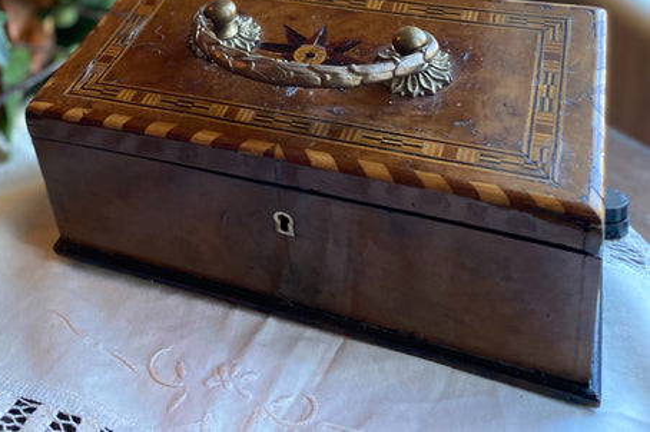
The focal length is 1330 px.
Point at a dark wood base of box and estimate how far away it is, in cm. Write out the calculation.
Pixel: (355, 325)
Opposite edges: (55, 248), (596, 389)
Size in the image = √((596 − 55)² + (389 − 248)²) = 559 px
Real size ≈ 27.3 cm
Depth = focal length × real size ÷ size in the image = 1330 × 27.3 ÷ 559 = 65.0 cm
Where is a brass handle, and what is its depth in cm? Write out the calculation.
Pixel: (314, 55)
Opposite edges: (191, 37), (451, 75)
Size in the image = √((451 − 191)² + (75 − 37)²) = 263 px
Real size ≈ 12.8 cm
Depth = focal length × real size ÷ size in the image = 1330 × 12.8 ÷ 263 = 64.7 cm
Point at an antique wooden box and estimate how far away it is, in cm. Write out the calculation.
Pixel: (345, 160)
Opposite edges: (45, 87), (599, 225)
Size in the image = √((599 − 45)² + (225 − 87)²) = 571 px
Real size ≈ 27.4 cm
Depth = focal length × real size ÷ size in the image = 1330 × 27.4 ÷ 571 = 63.8 cm
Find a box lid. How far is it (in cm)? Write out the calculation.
Pixel: (367, 125)
Opposite edges: (70, 60), (603, 129)
Size in the image = √((603 − 70)² + (129 − 60)²) = 537 px
Real size ≈ 25.9 cm
Depth = focal length × real size ÷ size in the image = 1330 × 25.9 ÷ 537 = 64.1 cm
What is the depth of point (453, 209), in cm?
59.1
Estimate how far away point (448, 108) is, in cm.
62.3
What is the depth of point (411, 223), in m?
0.60
